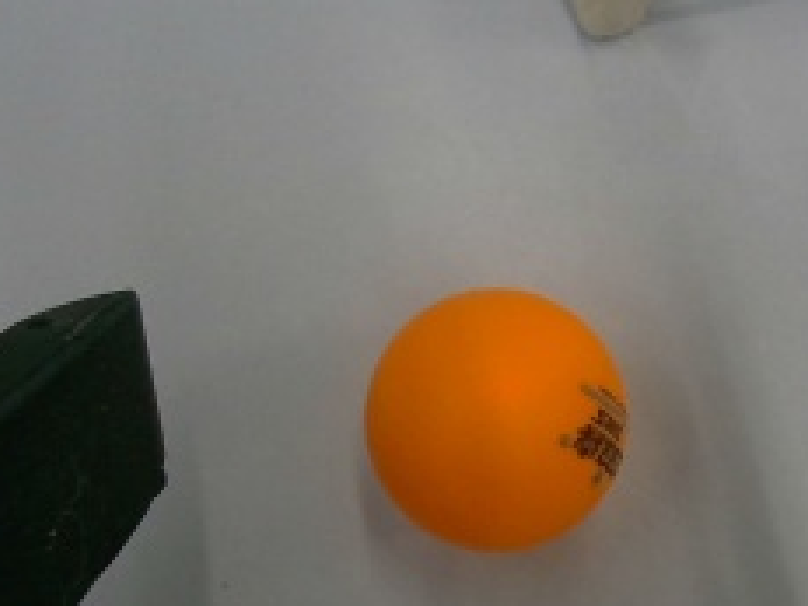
- Can you tell whether the orange ball is broader than 0.67 inches?
= Yes.
- the white table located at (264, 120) or the orange ball nearer to camera
= orange ball
